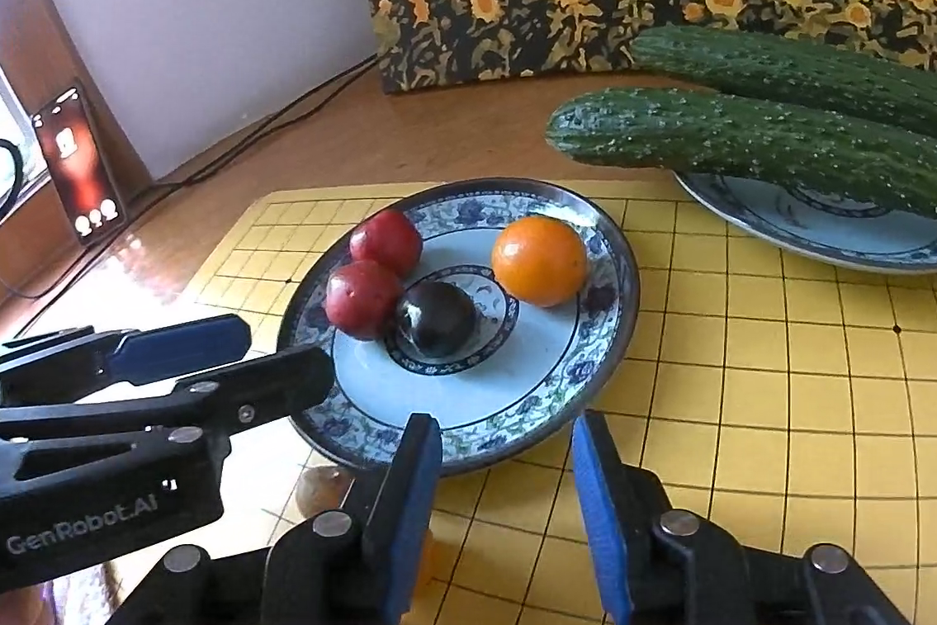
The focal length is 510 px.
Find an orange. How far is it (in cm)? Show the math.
Location: (538, 262)
Edges: (494, 245), (586, 275)
Apparent span = √((586 − 494)² + (275 − 245)²) = 97 px
Physical span ≈ 3.5 cm
Distance = focal length × physical span ÷ apparent span = 510 × 3.5 ÷ 97 = 18.4 cm
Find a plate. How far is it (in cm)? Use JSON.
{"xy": [529, 370], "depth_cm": 17.6}
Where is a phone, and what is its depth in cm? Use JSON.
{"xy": [102, 214], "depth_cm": 38.6}
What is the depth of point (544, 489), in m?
0.150
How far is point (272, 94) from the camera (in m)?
0.454
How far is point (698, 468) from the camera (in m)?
0.142
